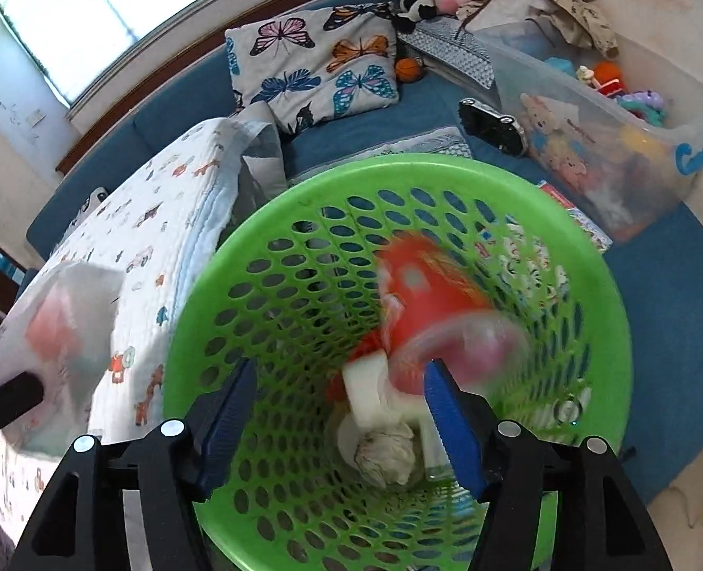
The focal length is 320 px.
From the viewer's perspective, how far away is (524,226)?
17.2cm

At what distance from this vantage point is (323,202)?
23.1 centimetres

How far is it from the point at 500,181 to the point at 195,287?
0.21 metres

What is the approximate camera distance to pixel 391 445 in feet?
0.83

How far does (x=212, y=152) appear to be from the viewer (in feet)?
1.23

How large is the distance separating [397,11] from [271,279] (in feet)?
3.69

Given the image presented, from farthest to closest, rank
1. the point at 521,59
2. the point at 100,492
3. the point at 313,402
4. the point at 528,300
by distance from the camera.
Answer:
the point at 521,59, the point at 313,402, the point at 528,300, the point at 100,492

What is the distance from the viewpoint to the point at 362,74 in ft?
2.79

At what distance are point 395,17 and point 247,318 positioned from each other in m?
1.13

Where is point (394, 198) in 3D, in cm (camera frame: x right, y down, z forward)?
(3.1, -6.3, 22.8)

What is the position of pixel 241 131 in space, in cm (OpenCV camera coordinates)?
(-18.4, -25.9, 47.7)

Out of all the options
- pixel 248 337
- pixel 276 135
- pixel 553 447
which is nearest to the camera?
pixel 553 447

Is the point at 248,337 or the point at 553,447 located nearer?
the point at 553,447

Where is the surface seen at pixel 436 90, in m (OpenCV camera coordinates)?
(0.263, -0.587, 0.825)

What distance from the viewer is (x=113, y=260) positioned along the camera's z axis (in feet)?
1.09

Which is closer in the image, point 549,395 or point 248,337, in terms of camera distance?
point 549,395

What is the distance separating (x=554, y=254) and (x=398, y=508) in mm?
234

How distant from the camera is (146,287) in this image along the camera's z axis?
260 mm

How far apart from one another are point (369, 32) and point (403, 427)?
1.12 m

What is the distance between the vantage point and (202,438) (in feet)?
0.22

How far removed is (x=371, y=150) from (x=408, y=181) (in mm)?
614

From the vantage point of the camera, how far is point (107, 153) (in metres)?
1.02

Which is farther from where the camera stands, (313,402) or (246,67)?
(246,67)
